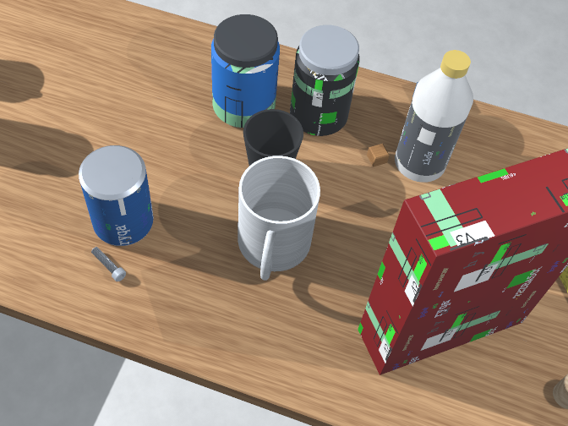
Of the box at (482,253) and the block at (378,155), the one sitting further away is the block.
Of the surface at (565,0) and the bottle at (435,119), the one sitting further away is the surface at (565,0).
Of the mug at (277,200) and the surface at (402,223), the one sitting further away is the mug at (277,200).
Of the surface at (40,406) and the surface at (348,206), the one sitting further away is the surface at (40,406).
Of the surface at (196,0) and the surface at (528,193), the one sitting further away is the surface at (196,0).
The image puts the surface at (124,234) at a depth of 35.5 inches.
